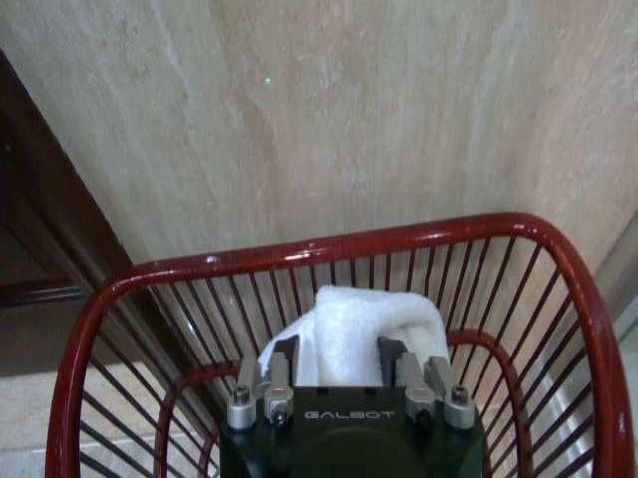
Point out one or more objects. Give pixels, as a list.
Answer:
- towel (359, 329)

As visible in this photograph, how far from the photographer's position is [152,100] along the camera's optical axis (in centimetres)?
21.6

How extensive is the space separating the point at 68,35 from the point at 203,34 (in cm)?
8.0

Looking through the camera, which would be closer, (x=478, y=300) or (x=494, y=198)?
(x=494, y=198)

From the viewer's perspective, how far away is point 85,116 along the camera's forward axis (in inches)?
8.74

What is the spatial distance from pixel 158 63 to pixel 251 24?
0.064 meters

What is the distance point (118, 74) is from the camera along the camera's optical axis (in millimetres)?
206

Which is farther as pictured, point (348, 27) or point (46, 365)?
point (46, 365)

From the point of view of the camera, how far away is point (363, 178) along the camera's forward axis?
25.6cm

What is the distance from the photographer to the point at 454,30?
0.194 m

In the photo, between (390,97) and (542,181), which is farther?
(542,181)

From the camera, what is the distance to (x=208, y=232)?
28.7cm

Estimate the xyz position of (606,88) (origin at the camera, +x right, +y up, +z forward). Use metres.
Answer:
(0.192, 0.079, 0.217)

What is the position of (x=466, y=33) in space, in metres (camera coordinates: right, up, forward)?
(0.087, 0.096, 0.195)

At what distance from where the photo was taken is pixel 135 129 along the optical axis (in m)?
0.228

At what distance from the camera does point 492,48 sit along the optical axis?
0.200 m

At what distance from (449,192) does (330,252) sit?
0.105 meters

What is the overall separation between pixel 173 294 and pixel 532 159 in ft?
1.094
